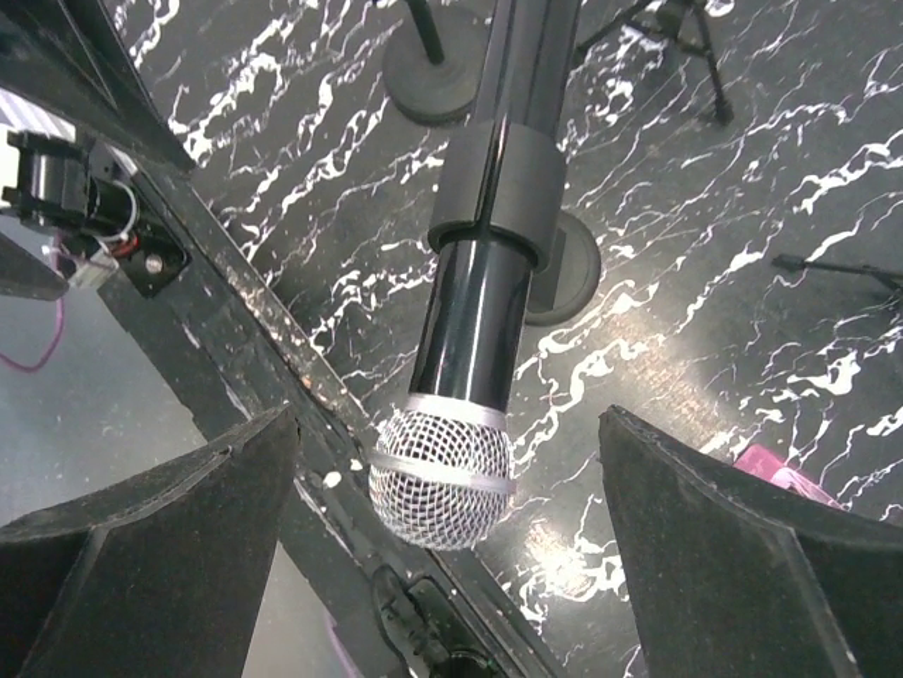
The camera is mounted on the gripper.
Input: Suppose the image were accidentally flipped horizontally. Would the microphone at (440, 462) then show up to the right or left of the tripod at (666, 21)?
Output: right
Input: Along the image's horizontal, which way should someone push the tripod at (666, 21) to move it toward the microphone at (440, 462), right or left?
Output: left
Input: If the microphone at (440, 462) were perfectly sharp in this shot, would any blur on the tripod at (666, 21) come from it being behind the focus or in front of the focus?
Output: behind the focus
